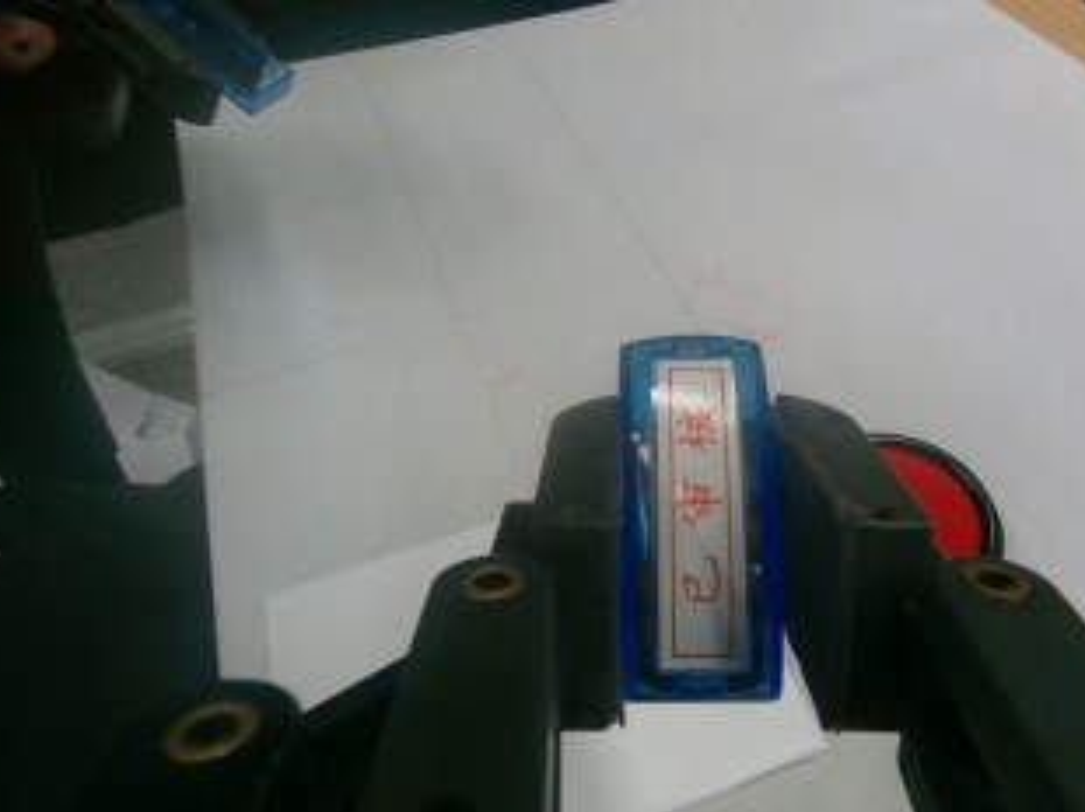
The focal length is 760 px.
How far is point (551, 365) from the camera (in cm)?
30.8
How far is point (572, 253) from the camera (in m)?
0.35
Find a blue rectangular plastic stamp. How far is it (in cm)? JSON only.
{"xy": [705, 596], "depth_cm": 8.7}
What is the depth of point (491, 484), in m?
0.28
